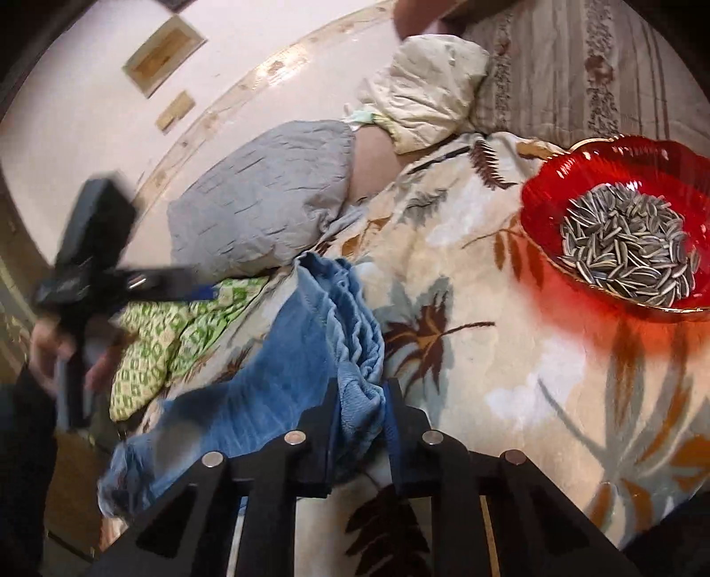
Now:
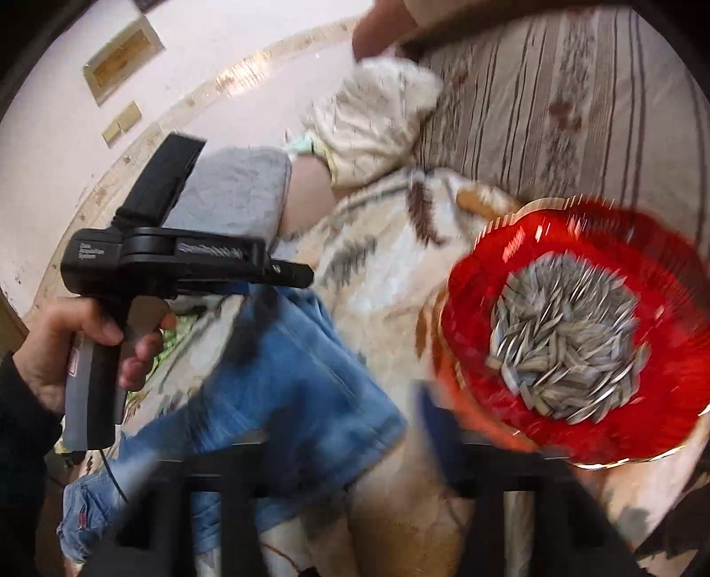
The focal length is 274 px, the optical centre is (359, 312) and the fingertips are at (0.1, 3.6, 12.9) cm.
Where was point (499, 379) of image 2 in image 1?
[577, 273]
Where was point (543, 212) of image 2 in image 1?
[593, 145]
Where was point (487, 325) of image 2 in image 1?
[559, 235]
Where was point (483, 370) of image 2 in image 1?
[560, 265]
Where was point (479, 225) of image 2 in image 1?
[540, 162]
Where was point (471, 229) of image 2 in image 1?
[532, 170]
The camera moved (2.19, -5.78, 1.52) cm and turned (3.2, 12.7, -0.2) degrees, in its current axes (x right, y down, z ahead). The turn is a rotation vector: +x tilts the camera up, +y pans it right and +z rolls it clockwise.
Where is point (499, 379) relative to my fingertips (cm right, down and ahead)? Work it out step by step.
Match in image 1: (577, 273)
Lens distortion: too large to triangulate
Depth by eye: about 15.1 cm
Right of the camera: about 8.7 cm
Down from the camera: about 4.1 cm
From the fingertips = (right, down, depth) - fingertips = (8.7, 4.1, 15.1) - (0.1, 3.6, 12.9) = (8.6, 0.5, 2.2) cm
Would the fingertips close on that exact spot? no
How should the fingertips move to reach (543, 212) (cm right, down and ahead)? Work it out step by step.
Match in image 1: (593, 145)
Lens distortion: too large to triangulate
Depth by eye: about 18.6 cm
Right of the camera: about 15.9 cm
Down from the camera: about -8.7 cm
From the fingertips = (right, down, depth) - fingertips = (15.9, -8.7, 18.6) - (0.1, 3.6, 12.9) = (15.8, -12.3, 5.7) cm
Would the fingertips close on that exact spot? no
